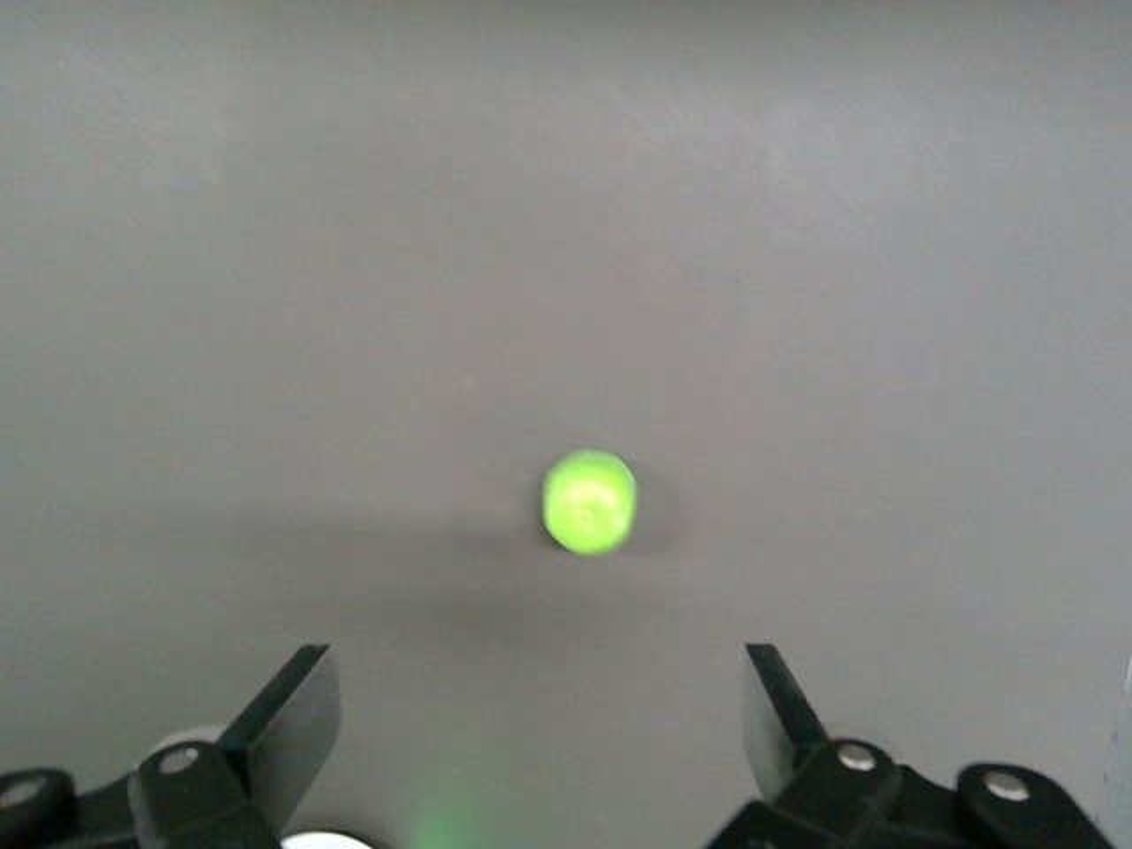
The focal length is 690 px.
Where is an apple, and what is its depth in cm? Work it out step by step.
Pixel: (588, 501)
Opposite edges: (589, 450), (589, 556)
Apparent size = 556 - 450 = 106 px
Real size ≈ 7.8 cm
Distance from the camera = focal length * real size / apparent size = 690 * 7.8 / 106 = 50.8 cm
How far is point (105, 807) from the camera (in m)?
0.104
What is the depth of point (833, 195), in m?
0.506
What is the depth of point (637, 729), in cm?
58.1
